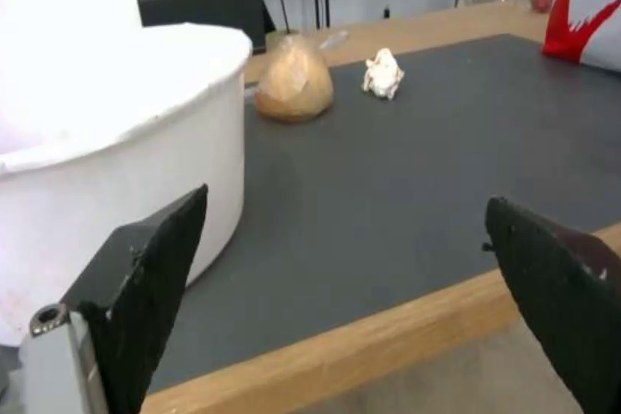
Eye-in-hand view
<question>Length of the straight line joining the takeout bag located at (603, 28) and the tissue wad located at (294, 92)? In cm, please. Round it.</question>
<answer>Somewhere around 37 centimeters.</answer>
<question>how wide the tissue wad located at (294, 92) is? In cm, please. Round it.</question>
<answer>Probably around 8 centimeters.</answer>
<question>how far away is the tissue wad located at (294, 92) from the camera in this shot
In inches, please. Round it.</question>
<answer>About 15 inches.</answer>
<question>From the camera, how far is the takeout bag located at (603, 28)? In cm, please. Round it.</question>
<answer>The takeout bag located at (603, 28) sits about 42 centimeters away.</answer>
